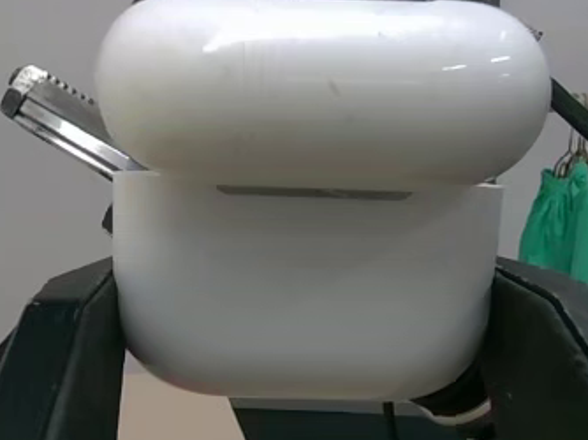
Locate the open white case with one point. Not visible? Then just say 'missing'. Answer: [312, 233]
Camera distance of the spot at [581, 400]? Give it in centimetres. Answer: 7.0 cm
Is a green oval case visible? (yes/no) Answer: No
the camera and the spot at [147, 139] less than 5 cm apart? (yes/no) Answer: No
